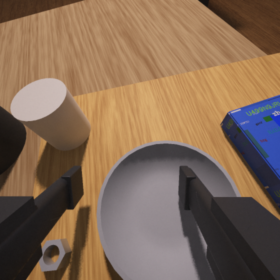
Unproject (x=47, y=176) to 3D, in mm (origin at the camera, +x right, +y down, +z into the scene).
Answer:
(-95, 38, 162)

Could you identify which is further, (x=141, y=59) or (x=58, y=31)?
(x=58, y=31)

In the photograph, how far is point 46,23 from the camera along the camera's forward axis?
12.79 inches

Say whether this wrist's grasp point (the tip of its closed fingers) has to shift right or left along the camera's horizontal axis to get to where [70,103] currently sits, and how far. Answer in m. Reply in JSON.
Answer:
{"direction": "left", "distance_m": 0.055}

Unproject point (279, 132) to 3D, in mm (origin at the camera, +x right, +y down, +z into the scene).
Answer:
(121, -7, 136)

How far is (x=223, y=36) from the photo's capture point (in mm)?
244

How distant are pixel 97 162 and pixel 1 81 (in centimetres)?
22.3

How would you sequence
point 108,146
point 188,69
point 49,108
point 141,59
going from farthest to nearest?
1. point 141,59
2. point 188,69
3. point 108,146
4. point 49,108

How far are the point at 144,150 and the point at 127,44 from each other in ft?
0.68

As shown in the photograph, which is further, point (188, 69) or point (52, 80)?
point (188, 69)

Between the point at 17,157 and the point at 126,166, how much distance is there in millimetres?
131

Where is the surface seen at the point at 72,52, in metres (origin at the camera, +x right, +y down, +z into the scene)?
(-0.113, -0.147, 0.265)

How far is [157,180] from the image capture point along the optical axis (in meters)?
0.14

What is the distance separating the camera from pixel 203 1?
1.25m

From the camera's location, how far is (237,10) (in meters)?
1.91

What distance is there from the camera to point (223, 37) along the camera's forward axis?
0.24 meters

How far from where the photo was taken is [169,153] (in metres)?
0.14

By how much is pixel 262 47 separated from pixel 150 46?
1.92 metres

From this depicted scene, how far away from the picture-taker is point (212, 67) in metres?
0.21

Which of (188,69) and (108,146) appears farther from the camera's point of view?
(188,69)

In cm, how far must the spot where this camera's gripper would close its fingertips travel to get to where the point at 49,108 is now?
8.9

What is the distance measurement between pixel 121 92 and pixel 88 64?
87 millimetres

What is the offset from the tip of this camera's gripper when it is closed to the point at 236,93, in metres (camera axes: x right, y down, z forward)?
(0.123, -0.088, 0.059)

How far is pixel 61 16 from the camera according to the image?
33.4 centimetres

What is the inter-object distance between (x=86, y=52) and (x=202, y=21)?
20.6cm

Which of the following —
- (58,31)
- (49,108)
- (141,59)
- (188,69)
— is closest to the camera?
(49,108)
